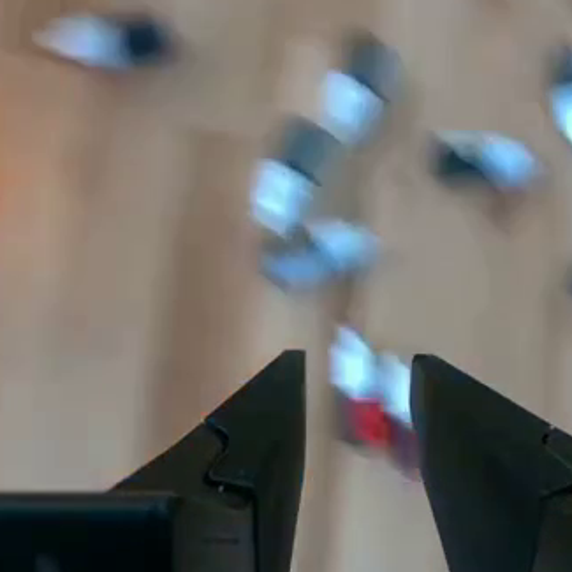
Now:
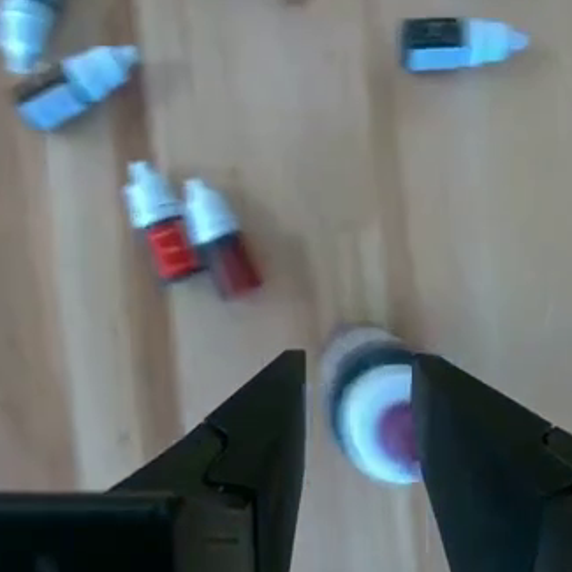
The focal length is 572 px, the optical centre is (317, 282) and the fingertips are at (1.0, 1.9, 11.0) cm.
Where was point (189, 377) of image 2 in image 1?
[352, 556]
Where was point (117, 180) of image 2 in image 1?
[325, 338]
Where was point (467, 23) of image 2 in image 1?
out of view
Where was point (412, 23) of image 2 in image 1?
out of view
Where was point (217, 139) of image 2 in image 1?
[418, 322]
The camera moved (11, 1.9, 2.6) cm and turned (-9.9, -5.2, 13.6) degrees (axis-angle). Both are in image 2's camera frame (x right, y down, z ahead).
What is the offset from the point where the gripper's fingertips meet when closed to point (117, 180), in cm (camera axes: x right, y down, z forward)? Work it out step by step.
In image 1: (325, 338)
Lens distortion: small
Without the rotation = (325, 338) rotated by (9.9, 5.2, -13.6) degrees = (378, 230)
Disparity in x = 378 - 117 = 261 px
Pixels from centre = 378 - 317 = 61 px
Depth = (focal length · move right - pixels from centre · move ahead) / disparity = (572 · 11 - 61 · 2.6) / 261 = (6292 - 158.6) / 261 = 6133.4 / 261 = 23.5 cm
Right of the camera = (x - centre x) · depth / focal length = (117 - 317) · 23.5 / 572 = -8.2 cm
Down from the camera = (y - centre y) · depth / focal length = (180 - 282) · 23.5 / 572 = -4.2 cm
Offset = (right, down, depth) - fingertips = (-8.2, -4.2, 23.5) - (1.0, 1.9, 11.0) = (-9.2, -6.1, 12.5) cm
Between the fingers? no
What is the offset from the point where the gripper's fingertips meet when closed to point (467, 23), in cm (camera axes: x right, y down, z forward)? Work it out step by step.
In image 1: out of view, so can't triangulate
Depth by eye ≈ 22.1 cm
Right of the camera = (x - centre x) · depth / focal length = (467 - 317) · 22.1 / 572 = 5.8 cm
Down from the camera = (y - centre y) · depth / focal length = (23 - 282) · 22.1 / 572 = -10.0 cm
Offset = (right, down, depth) - fingertips = (5.8, -10.0, 22.1) - (1.0, 1.9, 11.0) = (4.8, -11.9, 11.1) cm
Between the fingers? no
